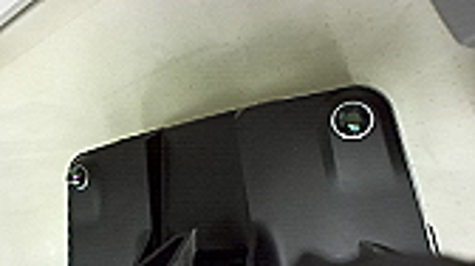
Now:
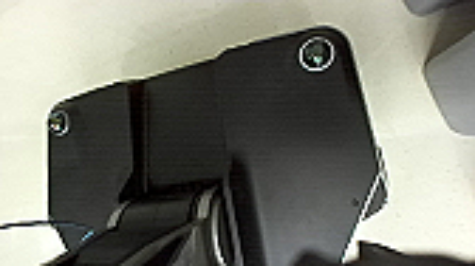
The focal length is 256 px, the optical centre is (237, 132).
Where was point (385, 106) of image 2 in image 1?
[430, 150]
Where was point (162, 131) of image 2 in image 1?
[181, 188]
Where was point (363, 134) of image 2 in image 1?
[412, 218]
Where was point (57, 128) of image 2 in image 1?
[77, 182]
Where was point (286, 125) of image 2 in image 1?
[317, 198]
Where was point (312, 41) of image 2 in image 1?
[346, 105]
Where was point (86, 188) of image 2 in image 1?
[104, 246]
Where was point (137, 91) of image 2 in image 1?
[154, 145]
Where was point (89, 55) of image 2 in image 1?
[111, 89]
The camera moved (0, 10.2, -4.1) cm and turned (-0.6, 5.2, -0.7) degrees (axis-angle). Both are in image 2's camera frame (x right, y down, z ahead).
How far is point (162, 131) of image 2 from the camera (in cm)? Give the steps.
Match in image 1: (181, 188)
Lens distortion: small
Without the rotation = (181, 188) rotated by (0.6, -5.2, 0.7) degrees = (156, 186)
Parallax in y = 186 − 131 = 55 px
Pixels from centre = 186 − 132 = 54 px
Depth = (focal length × move down − pixels from centre × move ahead) / parallax = (256 × 10.2 − 54 × (-4.1)) / 55 = (2611.2 − (-221.4)) / 55 = 2832.6 / 55 = 51.5 cm
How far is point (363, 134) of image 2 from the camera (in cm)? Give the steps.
Match in image 1: (412, 218)
Lens distortion: small
Without the rotation = (412, 218) rotated by (0.6, -5.2, 0.7) degrees = (378, 212)
Parallax in y = 212 − 134 = 78 px
Pixels from centre = 212 − 132 = 80 px
Depth = (focal length × move down − pixels from centre × move ahead) / parallax = (256 × 10.2 − 80 × (-4.1)) / 78 = (2611.2 − (-328)) / 78 = 2939.2 / 78 = 37.7 cm
